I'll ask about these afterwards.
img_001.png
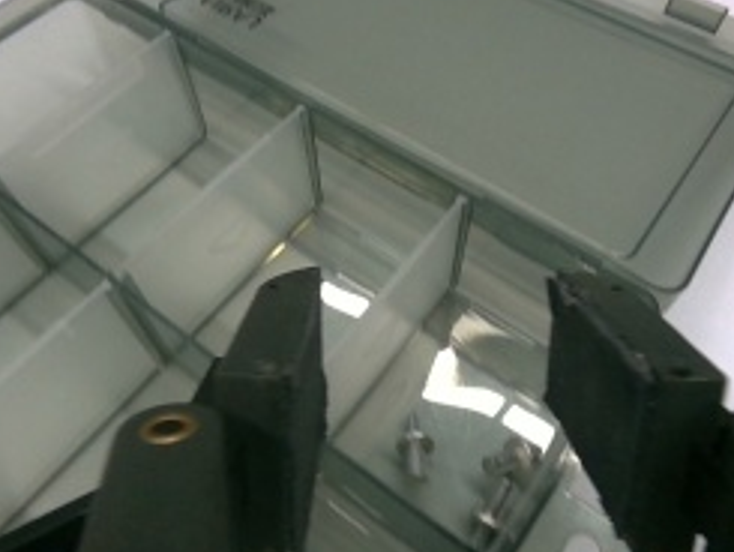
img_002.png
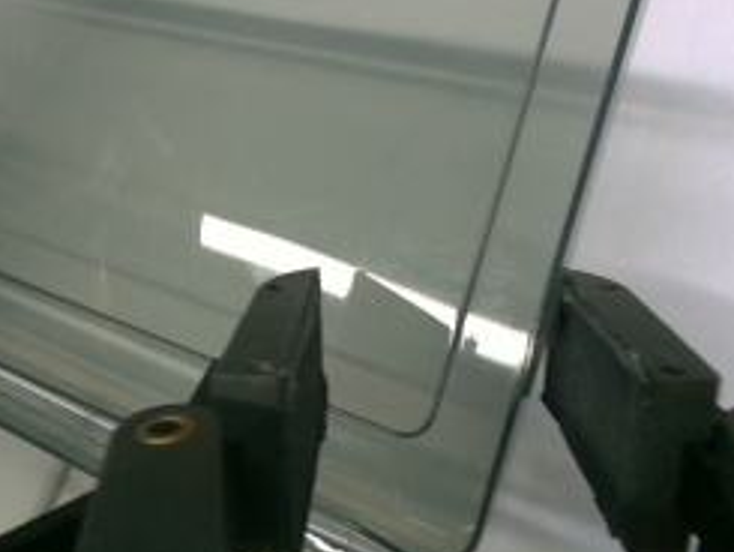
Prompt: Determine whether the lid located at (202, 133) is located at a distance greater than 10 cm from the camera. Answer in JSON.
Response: {"estimate": true}

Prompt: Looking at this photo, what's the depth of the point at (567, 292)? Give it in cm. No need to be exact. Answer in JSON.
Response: {"estimate_cm": 10}

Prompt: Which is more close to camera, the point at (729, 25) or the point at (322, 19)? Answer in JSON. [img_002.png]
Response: {"estimate": "point at (729, 25)"}

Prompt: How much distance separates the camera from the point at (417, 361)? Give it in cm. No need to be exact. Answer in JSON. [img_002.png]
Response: {"estimate_cm": 13}

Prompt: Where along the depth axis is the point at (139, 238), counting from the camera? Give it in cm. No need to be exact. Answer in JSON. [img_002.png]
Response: {"estimate_cm": 17}

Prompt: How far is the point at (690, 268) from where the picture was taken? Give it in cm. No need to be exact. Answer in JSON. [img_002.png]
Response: {"estimate_cm": 13}

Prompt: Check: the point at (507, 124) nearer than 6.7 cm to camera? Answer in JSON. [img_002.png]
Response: {"estimate": false}

